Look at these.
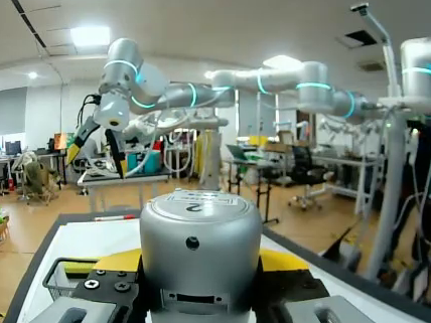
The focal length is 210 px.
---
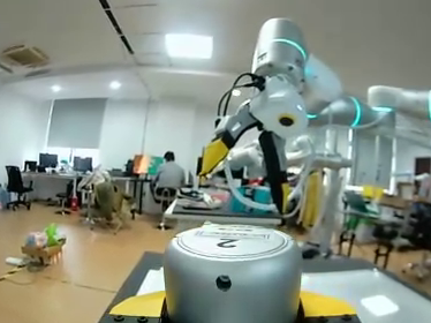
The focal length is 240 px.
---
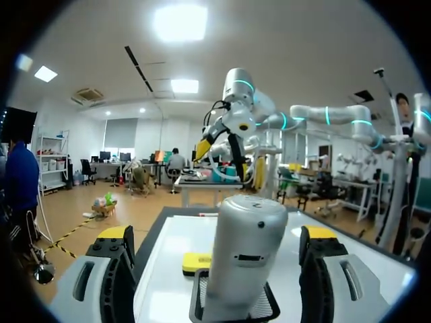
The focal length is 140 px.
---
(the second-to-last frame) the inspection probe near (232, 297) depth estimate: 0.06 meters.
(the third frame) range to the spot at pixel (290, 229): 0.43 meters.
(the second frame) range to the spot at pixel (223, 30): 2.60 meters.
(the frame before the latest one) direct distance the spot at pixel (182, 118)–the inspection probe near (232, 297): 5.12 meters.
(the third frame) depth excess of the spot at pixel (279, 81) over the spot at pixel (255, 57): 0.58 meters.
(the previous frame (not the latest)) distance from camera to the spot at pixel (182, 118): 5.04 meters.
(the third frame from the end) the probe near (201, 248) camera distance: 0.07 meters.
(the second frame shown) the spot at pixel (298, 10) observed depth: 1.99 meters.
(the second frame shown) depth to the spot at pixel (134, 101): 5.02 meters.
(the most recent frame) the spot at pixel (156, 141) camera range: 4.67 meters.
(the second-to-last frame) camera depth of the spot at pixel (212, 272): 0.07 meters.
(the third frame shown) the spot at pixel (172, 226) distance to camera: 0.42 meters.
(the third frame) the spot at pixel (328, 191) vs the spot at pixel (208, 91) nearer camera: The spot at pixel (328, 191).
